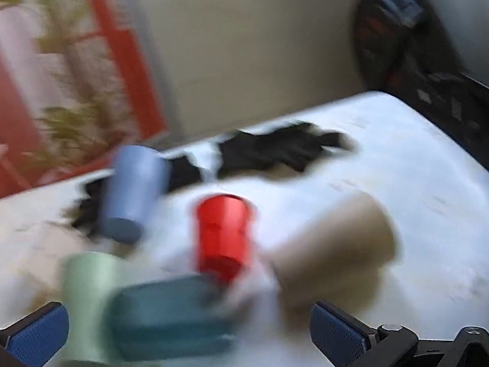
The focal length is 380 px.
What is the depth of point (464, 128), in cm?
72.7
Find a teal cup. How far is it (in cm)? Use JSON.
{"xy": [171, 315], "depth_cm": 28.5}
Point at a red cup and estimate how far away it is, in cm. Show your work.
Position in the image: (224, 237)
Edges: (223, 193), (227, 285)
Span in pixels = sqrt((227 - 223)^2 + (285 - 193)^2) = 92 px
True span: about 8.8 cm
Distance from the camera = focal length * true span / span in pixels = 380 * 8.8 / 92 = 36.3 cm
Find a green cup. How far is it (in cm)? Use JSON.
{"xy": [88, 308], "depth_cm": 31.2}
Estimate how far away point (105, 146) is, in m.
1.14
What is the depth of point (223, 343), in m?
0.29
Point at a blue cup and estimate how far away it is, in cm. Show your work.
Position in the image: (133, 199)
Edges: (107, 238), (153, 149)
Span in pixels = sqrt((153 - 107)^2 + (238 - 149)^2) = 100 px
True span: about 12.1 cm
Distance from the camera = focal length * true span / span in pixels = 380 * 12.1 / 100 = 46.0 cm
